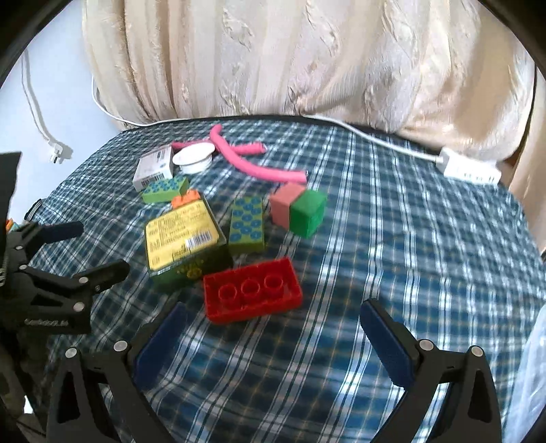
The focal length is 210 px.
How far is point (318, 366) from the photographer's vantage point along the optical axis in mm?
118

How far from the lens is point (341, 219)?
0.202 meters

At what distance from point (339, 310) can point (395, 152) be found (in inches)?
12.20

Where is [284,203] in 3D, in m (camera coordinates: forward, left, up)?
(0.176, -0.008, 0.030)

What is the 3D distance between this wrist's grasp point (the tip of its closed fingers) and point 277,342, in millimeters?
34

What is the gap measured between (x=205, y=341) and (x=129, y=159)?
0.427 m

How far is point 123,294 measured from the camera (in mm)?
154

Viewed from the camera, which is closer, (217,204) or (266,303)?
(266,303)

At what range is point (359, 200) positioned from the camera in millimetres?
221

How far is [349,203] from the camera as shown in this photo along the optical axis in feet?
0.717

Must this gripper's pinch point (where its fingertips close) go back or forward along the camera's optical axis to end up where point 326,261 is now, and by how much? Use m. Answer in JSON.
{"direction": "forward", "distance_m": 0.041}

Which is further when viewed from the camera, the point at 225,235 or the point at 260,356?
the point at 225,235

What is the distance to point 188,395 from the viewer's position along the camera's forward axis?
10.4cm

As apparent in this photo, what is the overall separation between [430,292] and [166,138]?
0.536 m

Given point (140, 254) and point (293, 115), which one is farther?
point (293, 115)

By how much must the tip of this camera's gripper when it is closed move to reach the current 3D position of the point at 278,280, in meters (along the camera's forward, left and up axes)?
(0.009, -0.001, 0.009)

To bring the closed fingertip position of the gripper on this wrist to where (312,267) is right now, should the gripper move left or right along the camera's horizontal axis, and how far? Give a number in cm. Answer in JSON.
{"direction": "right", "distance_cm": 3.0}

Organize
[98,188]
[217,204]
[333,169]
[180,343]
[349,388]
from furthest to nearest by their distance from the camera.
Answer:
1. [98,188]
2. [333,169]
3. [217,204]
4. [180,343]
5. [349,388]

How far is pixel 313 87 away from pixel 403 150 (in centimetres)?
21.3

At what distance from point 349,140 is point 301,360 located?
0.348 meters

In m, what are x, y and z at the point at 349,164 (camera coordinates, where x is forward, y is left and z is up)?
(0.271, -0.107, 0.107)

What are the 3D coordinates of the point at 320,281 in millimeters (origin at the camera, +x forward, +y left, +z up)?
(159, -36, -33)

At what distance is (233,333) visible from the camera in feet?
0.448

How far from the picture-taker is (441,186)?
24.2 centimetres

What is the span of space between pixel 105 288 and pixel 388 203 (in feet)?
0.943

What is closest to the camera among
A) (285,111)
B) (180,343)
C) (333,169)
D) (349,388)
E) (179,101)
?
(349,388)

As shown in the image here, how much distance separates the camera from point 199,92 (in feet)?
1.321
